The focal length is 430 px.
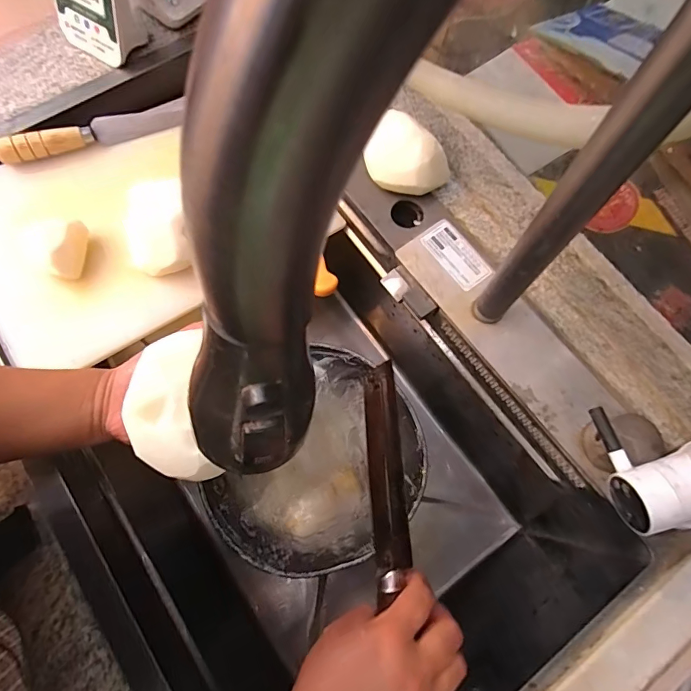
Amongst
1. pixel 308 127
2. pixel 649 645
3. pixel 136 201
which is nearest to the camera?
pixel 308 127

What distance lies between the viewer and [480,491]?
0.58m

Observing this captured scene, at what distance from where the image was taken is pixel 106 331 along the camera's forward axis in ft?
1.41

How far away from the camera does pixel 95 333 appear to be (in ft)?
1.40

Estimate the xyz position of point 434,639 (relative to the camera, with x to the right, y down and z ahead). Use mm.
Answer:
(60, 198, 290)

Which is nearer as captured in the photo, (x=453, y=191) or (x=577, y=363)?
(x=577, y=363)

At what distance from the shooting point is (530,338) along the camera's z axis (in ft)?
1.33

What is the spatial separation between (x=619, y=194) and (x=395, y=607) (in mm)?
780

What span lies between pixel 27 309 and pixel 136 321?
103 millimetres

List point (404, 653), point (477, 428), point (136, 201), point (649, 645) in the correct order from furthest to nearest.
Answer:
point (477, 428) → point (136, 201) → point (649, 645) → point (404, 653)

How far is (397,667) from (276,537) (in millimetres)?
192

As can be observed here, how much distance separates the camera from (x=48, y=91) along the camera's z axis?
49.9cm

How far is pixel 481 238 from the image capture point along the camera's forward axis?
1.467 ft

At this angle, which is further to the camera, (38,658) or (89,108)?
(89,108)

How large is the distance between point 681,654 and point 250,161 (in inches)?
17.84

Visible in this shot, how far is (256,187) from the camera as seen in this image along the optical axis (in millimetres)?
72

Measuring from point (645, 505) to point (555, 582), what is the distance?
18.7 cm

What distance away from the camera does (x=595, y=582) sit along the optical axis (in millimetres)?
381

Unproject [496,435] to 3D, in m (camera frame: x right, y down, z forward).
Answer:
(0.174, 0.104, 0.498)

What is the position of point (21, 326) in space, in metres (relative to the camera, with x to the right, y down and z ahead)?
(-0.313, -0.018, 0.416)

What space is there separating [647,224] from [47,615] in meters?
0.97

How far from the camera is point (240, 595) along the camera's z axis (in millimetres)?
585

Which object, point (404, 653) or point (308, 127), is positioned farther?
point (404, 653)
